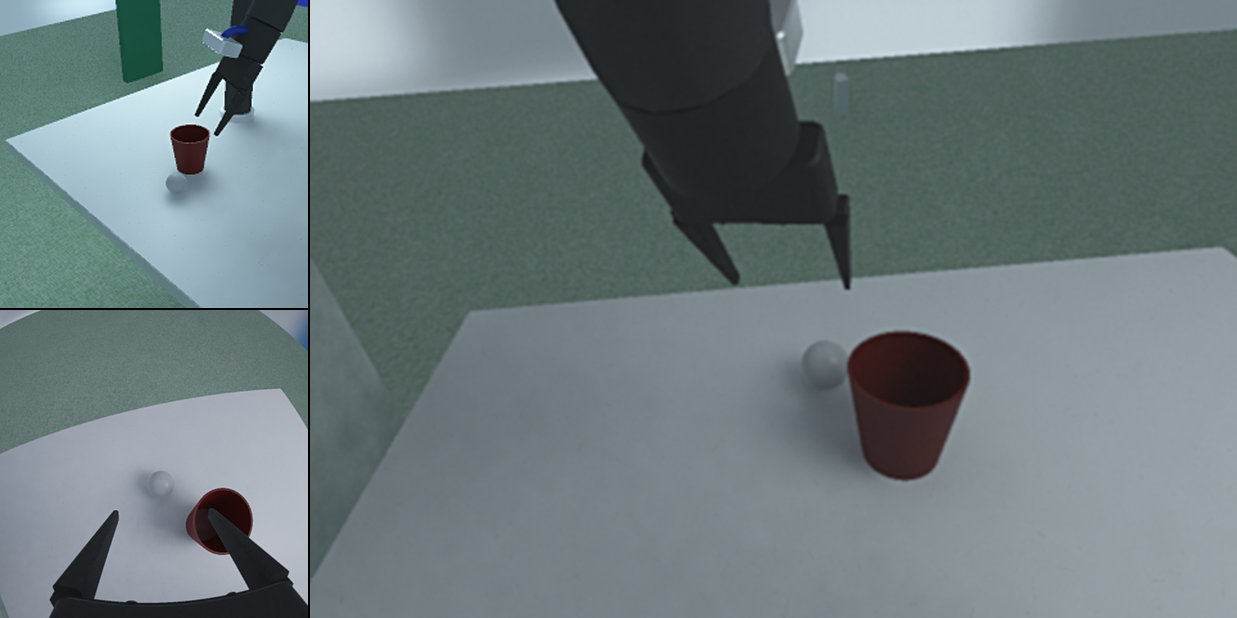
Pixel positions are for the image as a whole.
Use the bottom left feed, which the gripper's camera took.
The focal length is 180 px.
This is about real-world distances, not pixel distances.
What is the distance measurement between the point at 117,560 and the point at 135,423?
247mm

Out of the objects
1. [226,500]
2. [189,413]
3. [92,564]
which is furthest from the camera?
[189,413]

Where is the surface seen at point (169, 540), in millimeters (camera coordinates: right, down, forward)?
(25, 121, 265)

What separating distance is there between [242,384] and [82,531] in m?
1.924

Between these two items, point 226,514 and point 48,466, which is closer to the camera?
point 226,514

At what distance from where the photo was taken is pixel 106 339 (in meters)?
1.725

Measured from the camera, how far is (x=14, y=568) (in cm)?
21.7

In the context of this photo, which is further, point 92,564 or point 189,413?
point 189,413

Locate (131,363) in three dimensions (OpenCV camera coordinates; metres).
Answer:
(-0.222, -0.989, 1.561)

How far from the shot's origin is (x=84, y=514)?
270mm

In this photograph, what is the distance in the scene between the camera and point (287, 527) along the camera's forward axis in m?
0.280

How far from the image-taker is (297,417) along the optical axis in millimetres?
396

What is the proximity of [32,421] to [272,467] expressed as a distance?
5.348 feet

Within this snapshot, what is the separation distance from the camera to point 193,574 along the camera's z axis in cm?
24.6

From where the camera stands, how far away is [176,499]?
29.0 centimetres

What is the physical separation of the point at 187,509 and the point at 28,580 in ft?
1.019

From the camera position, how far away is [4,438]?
1.177 meters

